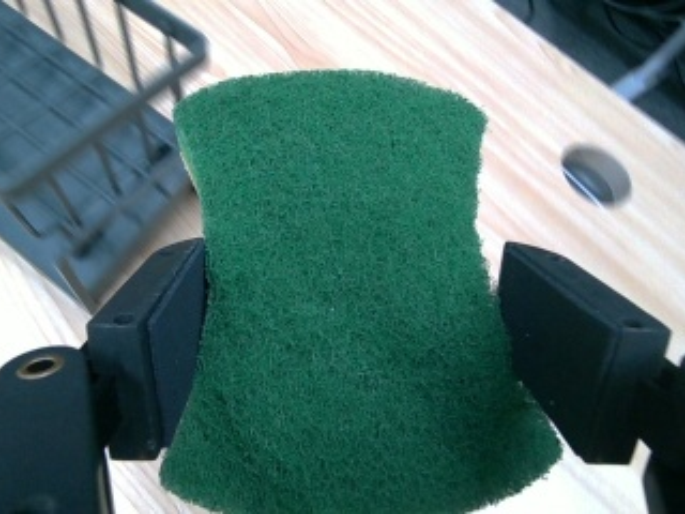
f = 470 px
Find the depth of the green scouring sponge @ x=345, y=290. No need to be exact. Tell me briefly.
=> Close to 9cm.
